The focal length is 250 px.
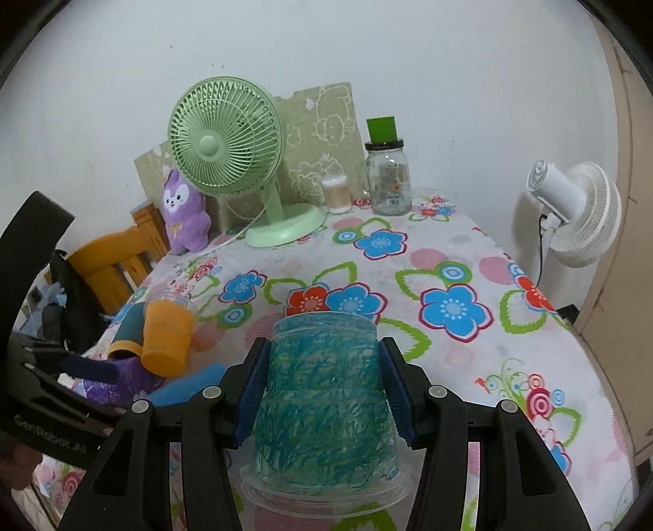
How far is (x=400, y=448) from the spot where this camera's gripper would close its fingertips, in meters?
0.100

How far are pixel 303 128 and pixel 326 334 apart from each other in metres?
0.533

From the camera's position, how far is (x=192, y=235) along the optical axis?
52.0 centimetres

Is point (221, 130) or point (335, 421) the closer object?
point (335, 421)

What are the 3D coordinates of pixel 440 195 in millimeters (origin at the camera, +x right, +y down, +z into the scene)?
(262, -190, 504)

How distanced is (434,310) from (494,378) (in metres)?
0.100

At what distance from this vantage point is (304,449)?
0.071 metres

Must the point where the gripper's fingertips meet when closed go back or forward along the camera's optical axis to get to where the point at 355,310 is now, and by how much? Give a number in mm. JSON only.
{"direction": "forward", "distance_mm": 145}

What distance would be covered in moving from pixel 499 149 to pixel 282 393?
28.71 inches

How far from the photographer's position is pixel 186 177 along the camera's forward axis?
1.258 ft

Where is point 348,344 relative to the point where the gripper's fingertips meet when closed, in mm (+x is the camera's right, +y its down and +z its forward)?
(8, -10, -31)

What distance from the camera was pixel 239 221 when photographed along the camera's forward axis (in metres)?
0.617

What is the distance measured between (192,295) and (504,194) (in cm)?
79.8

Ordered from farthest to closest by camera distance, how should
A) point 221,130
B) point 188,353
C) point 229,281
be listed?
point 229,281
point 221,130
point 188,353

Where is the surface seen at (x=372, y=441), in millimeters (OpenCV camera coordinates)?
(17, 58, 76)

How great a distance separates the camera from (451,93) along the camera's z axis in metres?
0.417

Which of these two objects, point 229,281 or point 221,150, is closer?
point 221,150

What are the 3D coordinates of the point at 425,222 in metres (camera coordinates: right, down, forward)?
(0.179, -0.101, 0.413)

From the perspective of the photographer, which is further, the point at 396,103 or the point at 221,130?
the point at 396,103

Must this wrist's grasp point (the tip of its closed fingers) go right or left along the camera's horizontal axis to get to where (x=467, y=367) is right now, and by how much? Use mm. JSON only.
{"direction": "right", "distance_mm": 122}

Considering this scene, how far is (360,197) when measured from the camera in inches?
22.72

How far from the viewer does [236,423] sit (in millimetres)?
64

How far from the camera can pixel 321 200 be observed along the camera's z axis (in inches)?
23.28

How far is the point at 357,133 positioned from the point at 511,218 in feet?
1.700

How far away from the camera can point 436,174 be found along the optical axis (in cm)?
53.9

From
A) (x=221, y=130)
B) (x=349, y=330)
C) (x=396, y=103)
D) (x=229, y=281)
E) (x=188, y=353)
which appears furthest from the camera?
(x=396, y=103)

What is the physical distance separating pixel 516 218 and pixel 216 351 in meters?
0.822
